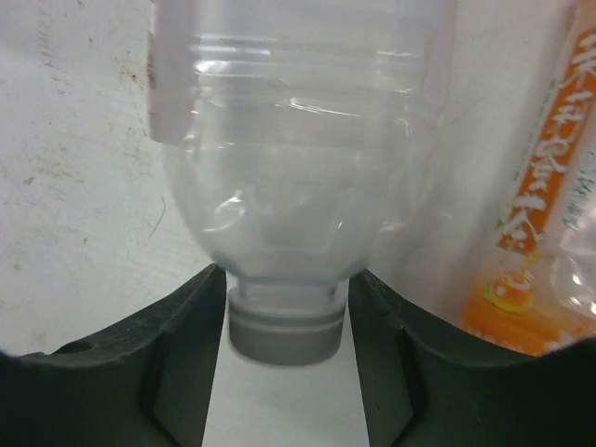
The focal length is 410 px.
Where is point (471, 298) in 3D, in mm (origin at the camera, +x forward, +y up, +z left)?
(155, -29, -67)

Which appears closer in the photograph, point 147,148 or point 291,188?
point 291,188

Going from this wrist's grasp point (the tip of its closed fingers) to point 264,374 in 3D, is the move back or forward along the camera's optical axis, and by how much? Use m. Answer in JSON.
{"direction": "forward", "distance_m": 0.044}

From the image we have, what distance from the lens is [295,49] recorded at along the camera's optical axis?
16.5 cm

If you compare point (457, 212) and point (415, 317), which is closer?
point (415, 317)

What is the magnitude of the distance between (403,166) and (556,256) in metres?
0.07

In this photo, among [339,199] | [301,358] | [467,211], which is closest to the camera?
[301,358]

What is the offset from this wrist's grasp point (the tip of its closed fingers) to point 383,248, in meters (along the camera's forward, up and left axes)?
(0.033, 0.007, -0.043)

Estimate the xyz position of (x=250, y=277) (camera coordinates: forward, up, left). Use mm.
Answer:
(139, -18, 16)

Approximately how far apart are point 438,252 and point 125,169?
0.489ft

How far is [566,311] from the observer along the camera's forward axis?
0.13 metres

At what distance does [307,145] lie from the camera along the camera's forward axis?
159mm

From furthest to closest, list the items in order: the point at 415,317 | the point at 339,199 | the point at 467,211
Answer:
the point at 467,211
the point at 339,199
the point at 415,317

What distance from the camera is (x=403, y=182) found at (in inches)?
6.91

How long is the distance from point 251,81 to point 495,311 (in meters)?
0.13

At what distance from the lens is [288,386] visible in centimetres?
19.4

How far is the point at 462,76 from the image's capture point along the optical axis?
0.18 meters

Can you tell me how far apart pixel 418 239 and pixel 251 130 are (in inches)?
3.49

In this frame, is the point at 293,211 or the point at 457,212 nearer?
the point at 293,211

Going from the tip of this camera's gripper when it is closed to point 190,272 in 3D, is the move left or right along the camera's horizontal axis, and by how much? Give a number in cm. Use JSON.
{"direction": "left", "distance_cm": 4.6}

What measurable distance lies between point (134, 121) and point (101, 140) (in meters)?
0.02

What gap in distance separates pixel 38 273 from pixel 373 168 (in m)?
0.17

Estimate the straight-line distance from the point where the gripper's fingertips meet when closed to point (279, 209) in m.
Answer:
0.02

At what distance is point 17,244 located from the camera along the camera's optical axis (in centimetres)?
19.2

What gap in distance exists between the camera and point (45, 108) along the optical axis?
0.18 m

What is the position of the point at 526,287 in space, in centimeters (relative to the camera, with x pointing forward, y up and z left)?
(13.5, -2.1, -7.7)

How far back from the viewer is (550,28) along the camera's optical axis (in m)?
0.17
